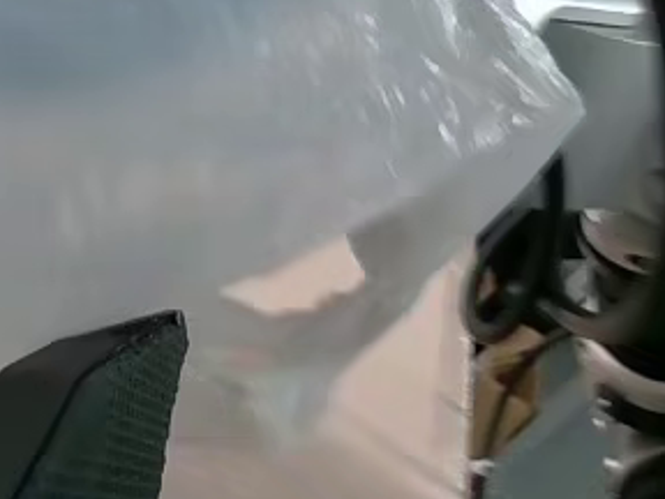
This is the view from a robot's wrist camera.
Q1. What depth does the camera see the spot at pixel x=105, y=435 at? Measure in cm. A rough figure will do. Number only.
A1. 8

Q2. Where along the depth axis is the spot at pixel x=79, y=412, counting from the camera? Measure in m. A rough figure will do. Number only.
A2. 0.07

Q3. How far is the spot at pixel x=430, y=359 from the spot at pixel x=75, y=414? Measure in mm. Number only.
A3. 346

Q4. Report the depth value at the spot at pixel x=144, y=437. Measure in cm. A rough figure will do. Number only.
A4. 9

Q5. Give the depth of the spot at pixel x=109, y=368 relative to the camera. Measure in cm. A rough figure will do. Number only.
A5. 8

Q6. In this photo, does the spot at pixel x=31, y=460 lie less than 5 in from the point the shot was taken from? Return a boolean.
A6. true

